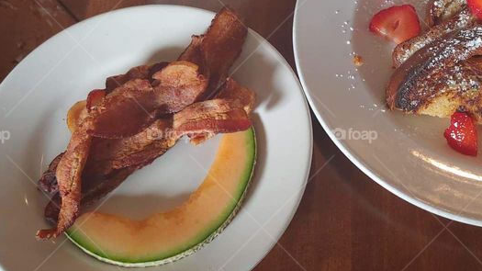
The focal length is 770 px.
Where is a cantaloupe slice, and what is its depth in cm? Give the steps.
Pixel: (178, 219)
Edges: (95, 257), (255, 162)
Apparent size = √((255 − 95)² + (257 − 162)²) = 186 px
True size ≈ 11.0 cm
Distance = focal length × true size ÷ apparent size = 770 × 11.0 ÷ 186 = 45.5 cm
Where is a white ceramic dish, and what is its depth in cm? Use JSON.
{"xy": [421, 141], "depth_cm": 49.2}
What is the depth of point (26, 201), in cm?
46.6
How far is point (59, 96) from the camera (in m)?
0.51
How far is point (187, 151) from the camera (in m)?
0.49
